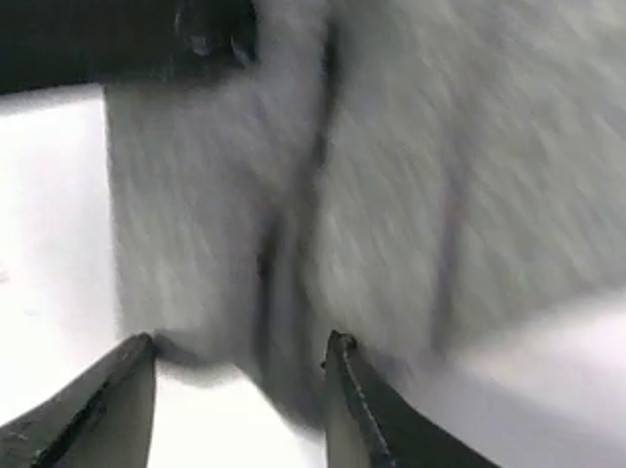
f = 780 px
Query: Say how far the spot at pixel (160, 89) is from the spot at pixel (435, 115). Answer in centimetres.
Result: around 5.5 cm
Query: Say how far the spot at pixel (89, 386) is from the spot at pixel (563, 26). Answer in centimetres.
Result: around 9.6 cm
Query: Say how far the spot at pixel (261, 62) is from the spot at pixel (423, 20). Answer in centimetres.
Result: around 3.2 cm
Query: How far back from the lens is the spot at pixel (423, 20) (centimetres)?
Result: around 14.7 cm
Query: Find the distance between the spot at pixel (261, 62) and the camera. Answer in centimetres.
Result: around 15.5 cm
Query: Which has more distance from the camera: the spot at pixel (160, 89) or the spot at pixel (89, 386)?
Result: the spot at pixel (160, 89)
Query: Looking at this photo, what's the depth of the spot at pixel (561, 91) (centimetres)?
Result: around 13.4 cm
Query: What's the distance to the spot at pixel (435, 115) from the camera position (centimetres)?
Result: around 14.8 cm
